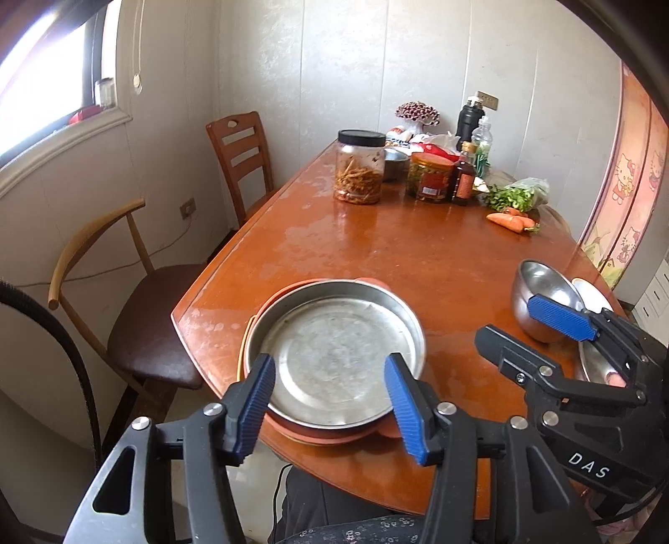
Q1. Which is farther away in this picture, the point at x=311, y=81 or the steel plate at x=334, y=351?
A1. point at x=311, y=81

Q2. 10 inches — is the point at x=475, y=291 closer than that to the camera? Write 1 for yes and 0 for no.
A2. 0

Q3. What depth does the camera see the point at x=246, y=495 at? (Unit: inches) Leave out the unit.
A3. 24.9

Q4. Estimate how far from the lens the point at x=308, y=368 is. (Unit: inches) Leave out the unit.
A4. 7.7

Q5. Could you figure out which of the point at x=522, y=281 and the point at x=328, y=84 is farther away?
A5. point at x=328, y=84

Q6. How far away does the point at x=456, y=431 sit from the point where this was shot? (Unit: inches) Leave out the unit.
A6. 2.5

